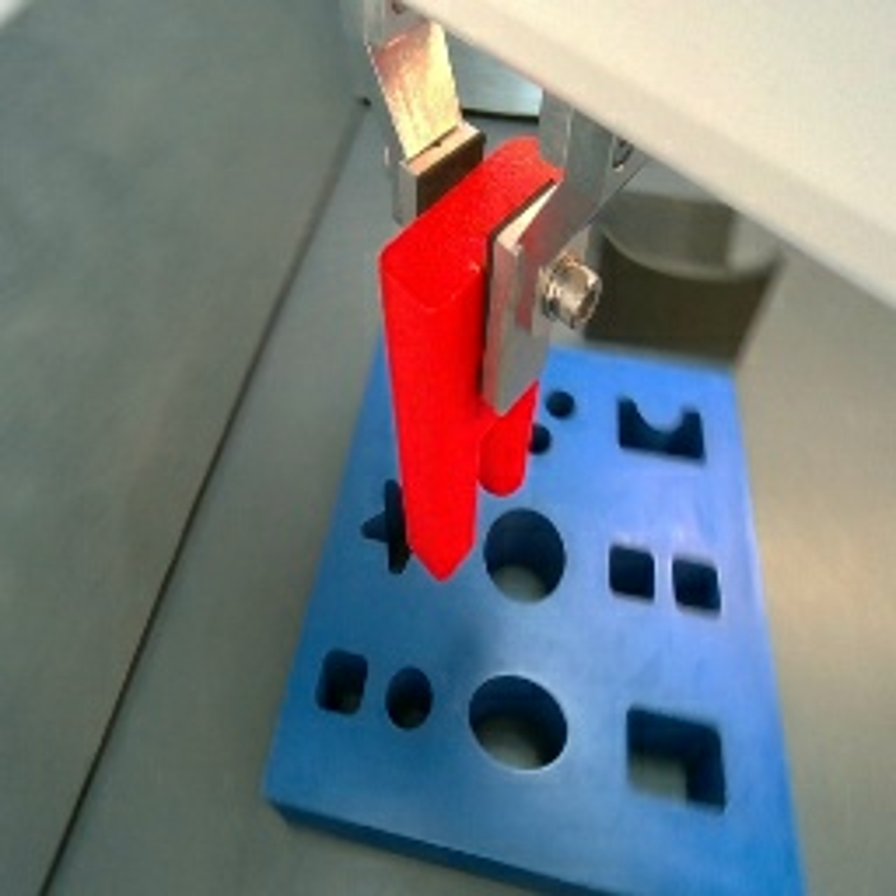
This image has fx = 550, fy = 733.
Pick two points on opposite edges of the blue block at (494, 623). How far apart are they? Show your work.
True size: about 22.9 cm
Edge pixels: (306, 623), (764, 623)
Size in pixels = 764 - 306 = 458 px
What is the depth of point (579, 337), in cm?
43.1
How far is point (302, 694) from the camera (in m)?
0.261
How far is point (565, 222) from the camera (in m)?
0.109
